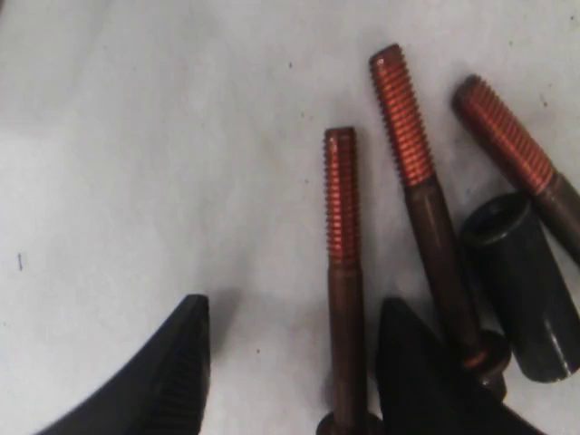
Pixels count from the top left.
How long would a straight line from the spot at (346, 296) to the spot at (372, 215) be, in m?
Close to 0.02 m.
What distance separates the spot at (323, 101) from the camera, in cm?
12 cm or so.
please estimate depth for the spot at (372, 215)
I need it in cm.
About 12 cm.
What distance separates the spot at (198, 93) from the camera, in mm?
Around 119 mm.
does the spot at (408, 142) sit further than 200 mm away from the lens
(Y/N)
N
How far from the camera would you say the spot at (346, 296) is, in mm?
Approximately 115 mm.
